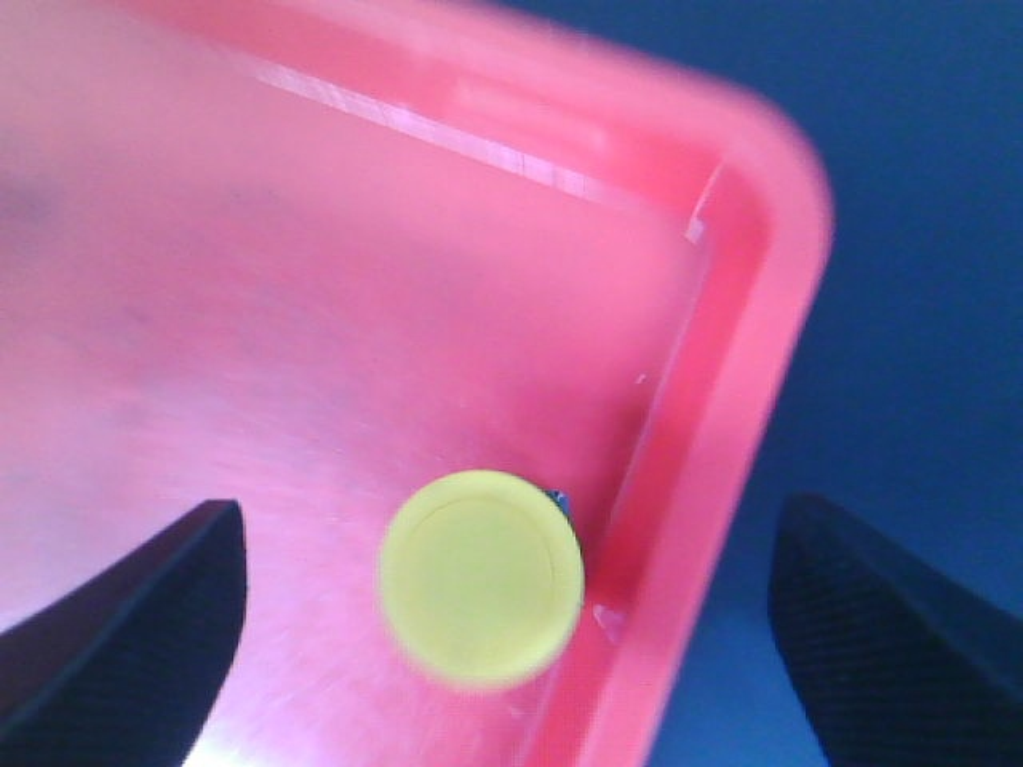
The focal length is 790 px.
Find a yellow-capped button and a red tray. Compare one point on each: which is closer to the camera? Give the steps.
Yellow-capped button: at (481, 560), depth ≈ 14.4 cm
Red tray: at (339, 254), depth ≈ 24.3 cm
Comparison: 14.4 < 24.3
Answer: yellow-capped button
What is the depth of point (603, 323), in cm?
23.4
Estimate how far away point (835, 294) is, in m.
0.233
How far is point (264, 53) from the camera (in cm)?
25.3
